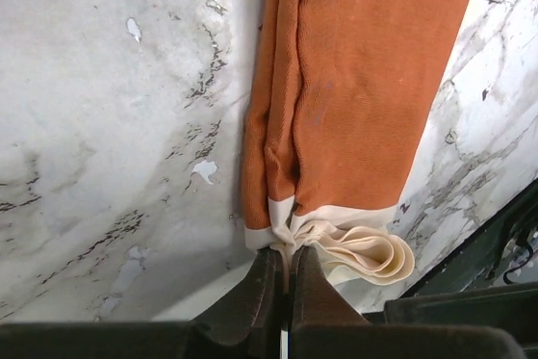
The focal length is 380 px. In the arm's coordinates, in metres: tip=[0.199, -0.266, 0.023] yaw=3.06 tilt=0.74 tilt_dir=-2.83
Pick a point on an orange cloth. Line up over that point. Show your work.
Orange cloth: pixel (355, 48)
Spot straight below the gripper: (273, 241)
Error right in the image: about 0.029 m
Error up in the image: about 0.073 m
Image right, in the arm's axes = (cos(yaw), sin(yaw)) = (cos(3.06), sin(3.06)) = (-0.997, 0.082)
Image up, in the arm's axes = (-sin(yaw), cos(yaw)) = (-0.082, -0.997)
Move = error right * image right + error up * image up = 0.029 * (-0.997, 0.082) + 0.073 * (-0.082, -0.997) = (-0.035, -0.070) m
Goal = tip + move = (0.199, -0.266) + (-0.035, -0.070) = (0.164, -0.336) m
Distance to move = sqrt((-0.035)^2 + (-0.070)^2) = 0.078 m
Lined up to begin with (within 0.02 m)? 0.078 >= 0.02, so no
